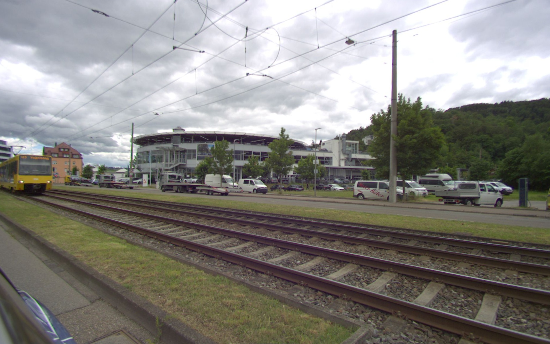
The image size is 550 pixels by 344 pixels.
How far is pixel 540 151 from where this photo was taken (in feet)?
202

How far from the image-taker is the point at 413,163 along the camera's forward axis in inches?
954

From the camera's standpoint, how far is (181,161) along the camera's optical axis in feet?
225

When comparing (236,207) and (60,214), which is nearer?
(60,214)

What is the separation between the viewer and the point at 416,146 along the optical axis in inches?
874

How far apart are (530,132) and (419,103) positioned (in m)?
64.3

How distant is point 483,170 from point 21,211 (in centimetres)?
8359

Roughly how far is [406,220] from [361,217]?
4.54ft

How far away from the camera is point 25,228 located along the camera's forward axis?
715 cm

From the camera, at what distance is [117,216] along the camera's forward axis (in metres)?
11.1

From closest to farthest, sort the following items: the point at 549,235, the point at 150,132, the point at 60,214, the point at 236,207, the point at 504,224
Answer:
the point at 549,235
the point at 504,224
the point at 60,214
the point at 236,207
the point at 150,132

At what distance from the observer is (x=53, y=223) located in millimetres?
7743

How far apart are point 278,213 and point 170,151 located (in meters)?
65.4

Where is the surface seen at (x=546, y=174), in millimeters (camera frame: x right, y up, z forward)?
(58468, -755, 60551)

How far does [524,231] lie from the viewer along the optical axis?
688cm

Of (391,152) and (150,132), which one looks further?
(150,132)

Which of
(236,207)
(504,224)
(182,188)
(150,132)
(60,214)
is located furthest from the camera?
(150,132)

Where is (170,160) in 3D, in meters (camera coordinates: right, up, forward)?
(-25.04, 2.62, 71.26)

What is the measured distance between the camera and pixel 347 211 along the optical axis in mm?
10594

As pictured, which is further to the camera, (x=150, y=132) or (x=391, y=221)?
(x=150, y=132)

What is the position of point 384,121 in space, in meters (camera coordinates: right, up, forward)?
(8.70, 3.67, 21.79)

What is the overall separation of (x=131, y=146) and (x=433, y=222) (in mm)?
61988

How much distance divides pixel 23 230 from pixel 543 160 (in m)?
83.7
